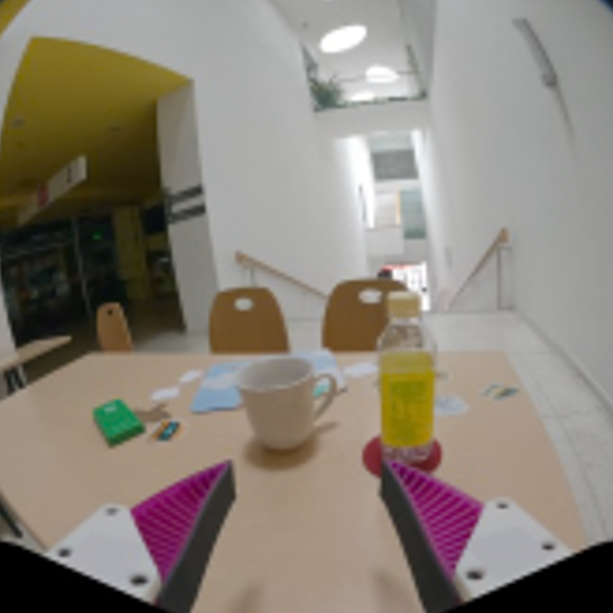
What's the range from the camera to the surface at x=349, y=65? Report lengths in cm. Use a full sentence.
The camera is separated from the surface at x=349, y=65 by 601.4 centimeters.
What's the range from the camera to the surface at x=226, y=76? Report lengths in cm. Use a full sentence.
The camera is separated from the surface at x=226, y=76 by 354.7 centimeters.
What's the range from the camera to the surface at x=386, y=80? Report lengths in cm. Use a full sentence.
The camera is separated from the surface at x=386, y=80 by 612.0 centimeters.
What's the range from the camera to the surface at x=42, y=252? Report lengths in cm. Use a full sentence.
The camera is separated from the surface at x=42, y=252 by 579.4 centimeters.
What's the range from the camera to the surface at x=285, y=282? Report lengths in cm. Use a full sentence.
The camera is separated from the surface at x=285, y=282 by 486.0 centimeters.
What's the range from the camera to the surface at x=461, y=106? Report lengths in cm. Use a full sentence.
The camera is separated from the surface at x=461, y=106 by 364.1 centimeters.
